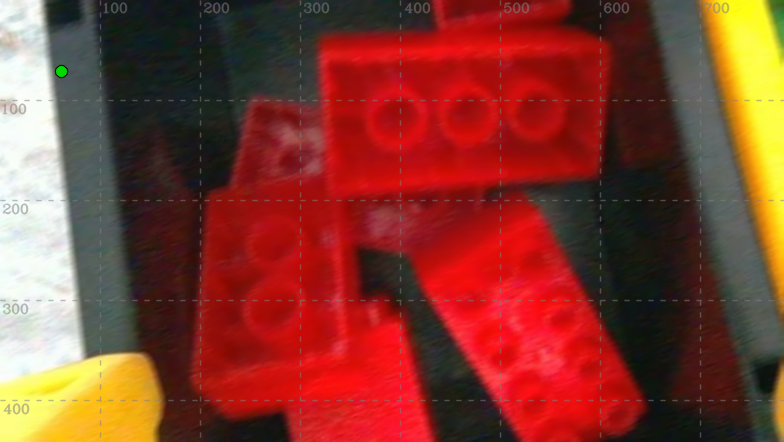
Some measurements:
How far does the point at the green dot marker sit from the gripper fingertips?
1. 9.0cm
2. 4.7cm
1.

